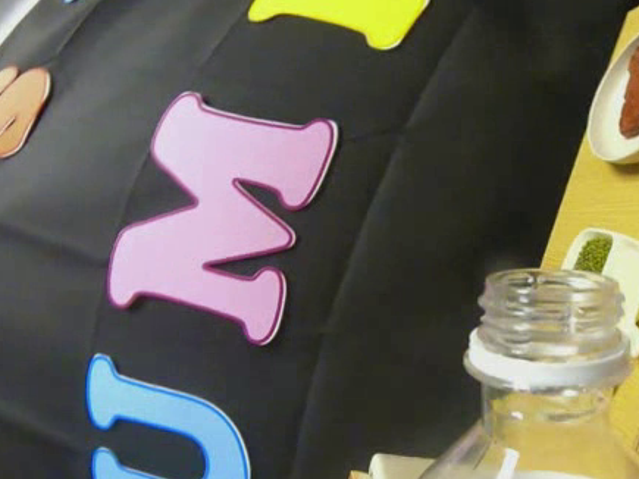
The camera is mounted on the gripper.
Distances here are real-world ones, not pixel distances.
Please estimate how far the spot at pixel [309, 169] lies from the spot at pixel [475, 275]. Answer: Approximately 0.297m.
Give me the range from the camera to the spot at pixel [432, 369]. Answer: 0.637m or so.
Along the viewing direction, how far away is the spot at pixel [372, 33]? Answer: I'd say 0.722m.
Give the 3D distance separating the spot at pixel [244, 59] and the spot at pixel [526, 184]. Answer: My estimate is 0.513m.
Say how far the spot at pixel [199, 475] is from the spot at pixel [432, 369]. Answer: Somewhere around 0.419m.
